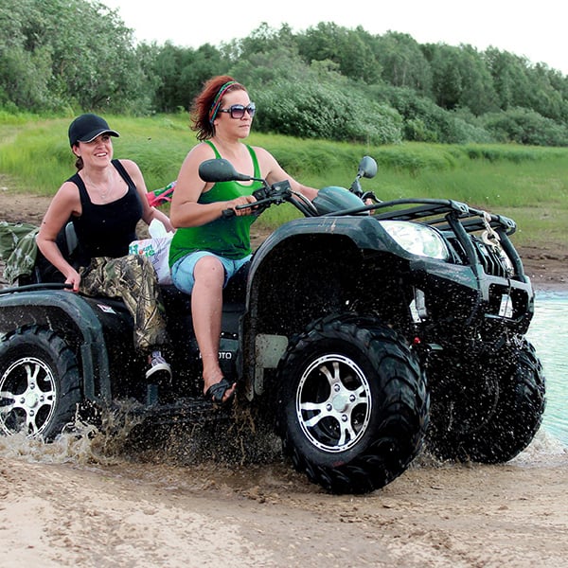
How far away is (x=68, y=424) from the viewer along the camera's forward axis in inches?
227

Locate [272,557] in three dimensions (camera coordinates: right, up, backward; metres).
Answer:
(-0.04, -0.92, -3.90)

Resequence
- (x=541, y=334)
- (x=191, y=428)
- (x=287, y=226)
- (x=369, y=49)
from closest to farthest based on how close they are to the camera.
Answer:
(x=287, y=226) → (x=191, y=428) → (x=541, y=334) → (x=369, y=49)

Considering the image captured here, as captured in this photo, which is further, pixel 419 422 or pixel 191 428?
pixel 191 428

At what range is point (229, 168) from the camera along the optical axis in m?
4.94

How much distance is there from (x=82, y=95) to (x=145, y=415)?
3835 centimetres

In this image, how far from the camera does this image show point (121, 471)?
220 inches

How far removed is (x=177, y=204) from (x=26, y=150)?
16.4 meters

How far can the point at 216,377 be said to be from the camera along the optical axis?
17.4 feet

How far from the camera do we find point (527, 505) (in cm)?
498

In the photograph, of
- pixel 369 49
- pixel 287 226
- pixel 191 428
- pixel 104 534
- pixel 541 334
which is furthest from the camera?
pixel 369 49

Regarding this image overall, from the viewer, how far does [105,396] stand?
18.9 feet

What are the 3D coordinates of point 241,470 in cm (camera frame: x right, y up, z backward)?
(-21, -92, -570)

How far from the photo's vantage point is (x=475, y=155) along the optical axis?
99.1 ft

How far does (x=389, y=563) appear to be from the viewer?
391cm

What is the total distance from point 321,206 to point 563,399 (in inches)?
151

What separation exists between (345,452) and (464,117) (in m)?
38.6

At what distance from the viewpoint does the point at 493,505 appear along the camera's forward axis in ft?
16.3

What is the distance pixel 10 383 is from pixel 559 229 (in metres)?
13.6

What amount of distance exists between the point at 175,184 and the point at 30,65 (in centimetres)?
3254

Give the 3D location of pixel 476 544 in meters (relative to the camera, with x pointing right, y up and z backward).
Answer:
(0.68, -0.92, -4.08)

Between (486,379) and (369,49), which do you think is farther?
(369,49)
